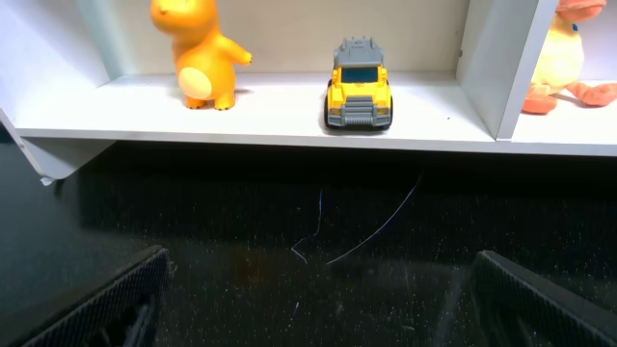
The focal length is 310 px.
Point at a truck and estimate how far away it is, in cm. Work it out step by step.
Pixel: (360, 86)
Opposite edges: (329, 82), (389, 85)
Span in the image = sqrt((389 - 329)**2 + (85 - 82)**2) = 60 px
Actual span ~ 5.3 cm
Distance from the camera = focal length * actual span / span in the image = 310 * 5.3 / 60 = 27.4 cm
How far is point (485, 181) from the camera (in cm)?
36.6
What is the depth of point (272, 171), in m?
0.417
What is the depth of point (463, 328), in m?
0.226
